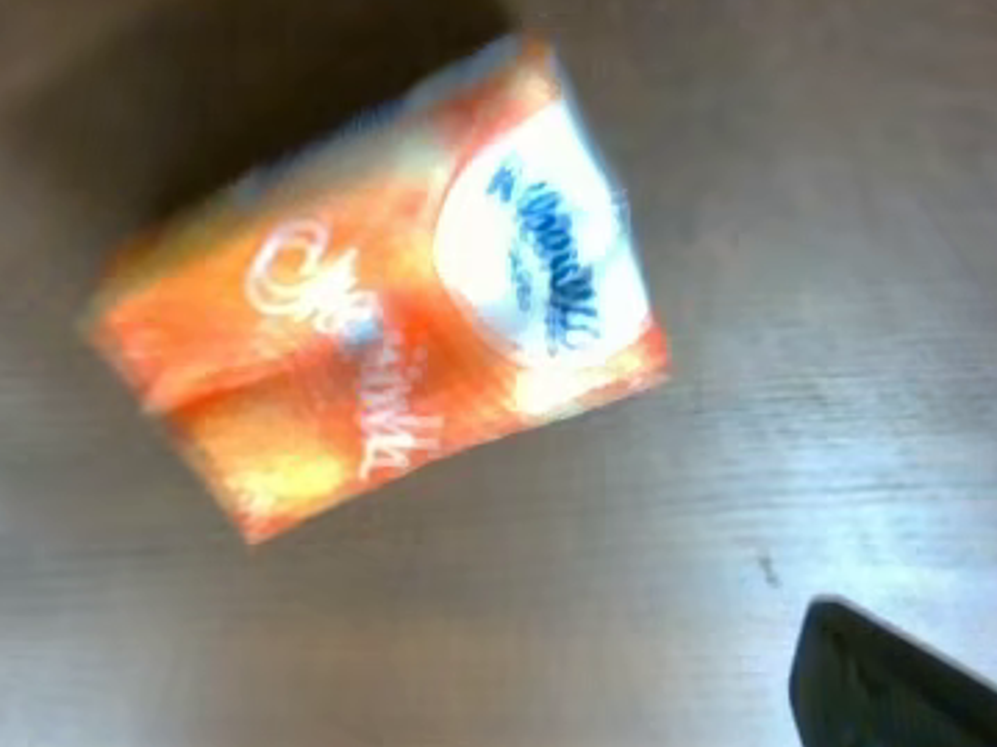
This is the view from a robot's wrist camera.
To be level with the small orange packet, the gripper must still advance 49 millimeters.
